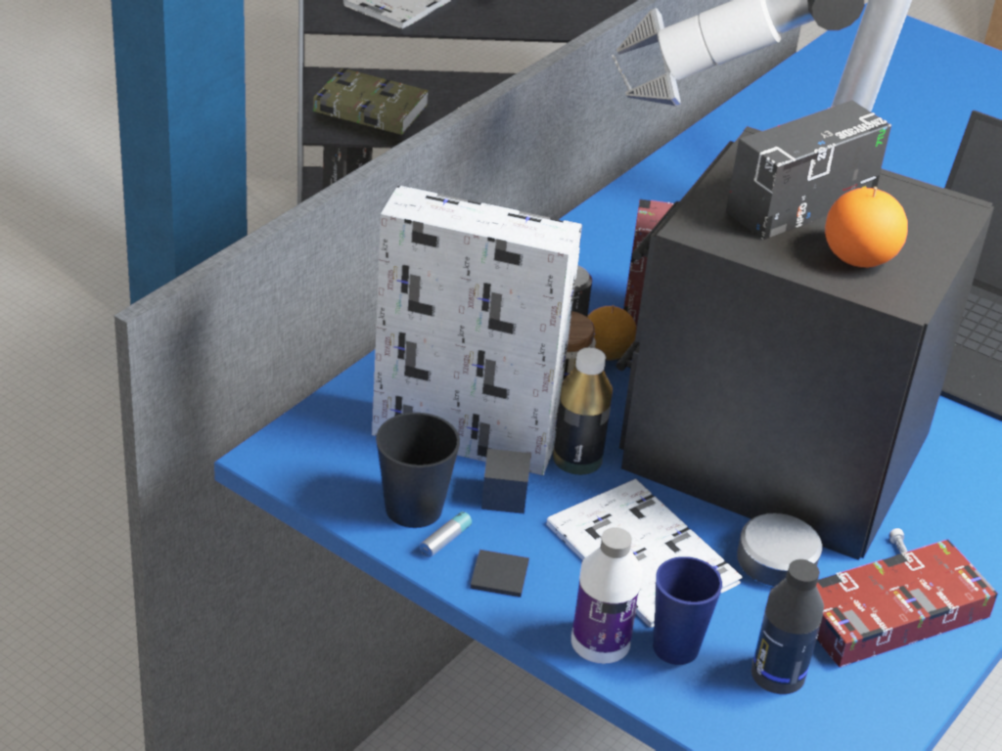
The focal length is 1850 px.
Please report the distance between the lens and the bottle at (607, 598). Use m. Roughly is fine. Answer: Depth: 1.8 meters.
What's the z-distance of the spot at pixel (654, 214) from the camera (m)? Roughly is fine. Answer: The spot at pixel (654, 214) sits about 2.2 meters away.
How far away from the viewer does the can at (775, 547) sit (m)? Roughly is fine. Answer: About 1.9 meters from the camera.
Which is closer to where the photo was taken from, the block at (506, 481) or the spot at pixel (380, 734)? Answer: Looks like the block at (506, 481).
